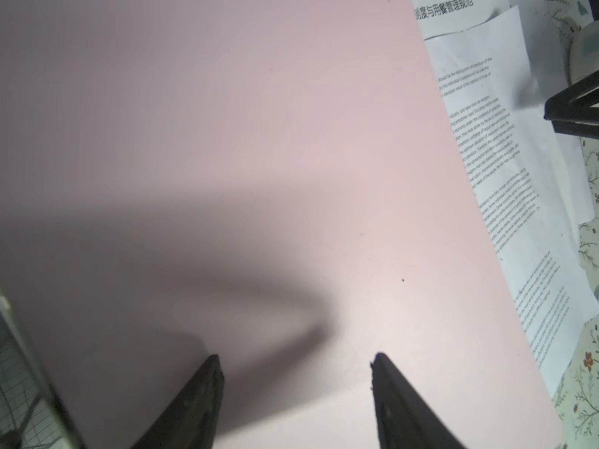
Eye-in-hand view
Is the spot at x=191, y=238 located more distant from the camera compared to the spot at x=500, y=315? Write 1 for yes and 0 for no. 0
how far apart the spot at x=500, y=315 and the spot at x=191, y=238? roughly 206mm
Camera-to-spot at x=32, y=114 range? roughly 82mm
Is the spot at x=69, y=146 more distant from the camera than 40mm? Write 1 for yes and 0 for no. 1
